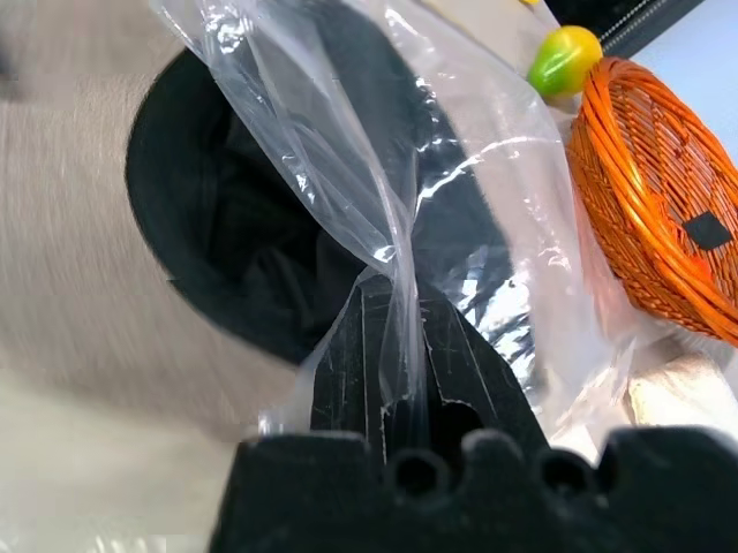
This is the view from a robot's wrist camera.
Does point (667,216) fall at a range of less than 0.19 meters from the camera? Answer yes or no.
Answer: No.
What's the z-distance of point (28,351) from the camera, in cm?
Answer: Roughly 14.7 centimeters.
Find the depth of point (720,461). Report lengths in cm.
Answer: Roughly 5.2 centimeters.
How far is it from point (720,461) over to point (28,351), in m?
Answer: Roughly 0.178 meters.
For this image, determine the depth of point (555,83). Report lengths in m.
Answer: Roughly 0.403 meters.
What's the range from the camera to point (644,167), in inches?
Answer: Roughly 17.0 inches.
